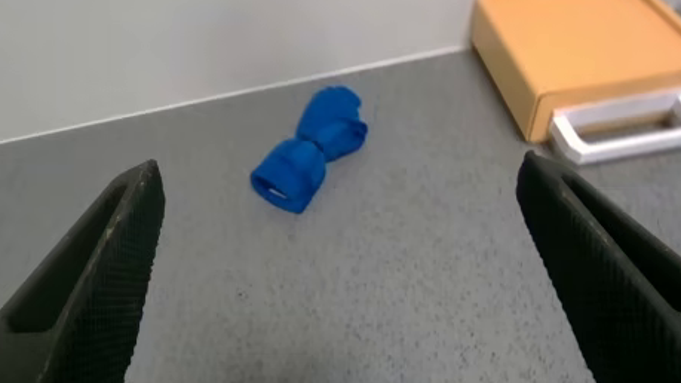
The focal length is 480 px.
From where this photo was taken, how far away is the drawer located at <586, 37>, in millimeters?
580 millimeters
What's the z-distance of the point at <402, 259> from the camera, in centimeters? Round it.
50 centimeters
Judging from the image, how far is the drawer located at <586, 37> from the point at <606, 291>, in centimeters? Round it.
58 centimeters
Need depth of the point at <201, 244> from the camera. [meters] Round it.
0.54 meters
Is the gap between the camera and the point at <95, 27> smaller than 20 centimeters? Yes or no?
no
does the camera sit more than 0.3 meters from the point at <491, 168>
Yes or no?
yes
